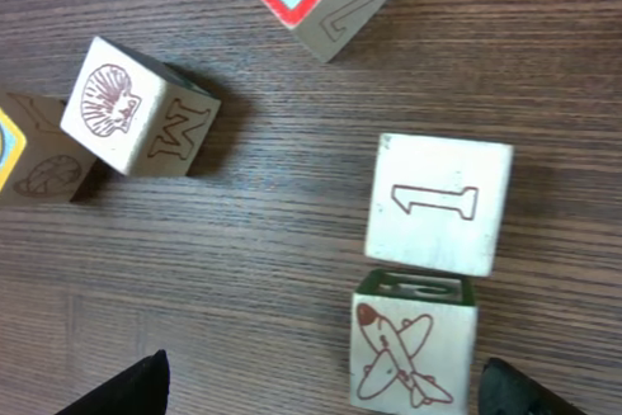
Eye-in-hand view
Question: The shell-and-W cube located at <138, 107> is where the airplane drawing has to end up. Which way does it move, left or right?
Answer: left

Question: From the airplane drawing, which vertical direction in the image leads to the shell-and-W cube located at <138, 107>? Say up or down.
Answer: up

